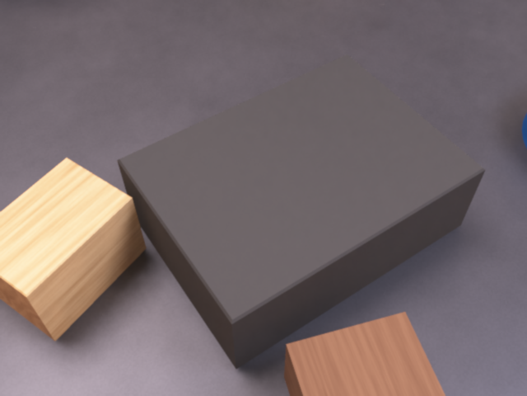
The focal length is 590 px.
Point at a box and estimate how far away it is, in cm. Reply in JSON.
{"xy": [296, 201], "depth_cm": 20.7}
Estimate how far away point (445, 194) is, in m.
0.209
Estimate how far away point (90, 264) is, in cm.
20.9
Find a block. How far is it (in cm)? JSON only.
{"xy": [65, 246], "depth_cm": 19.9}
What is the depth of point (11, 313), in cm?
22.0
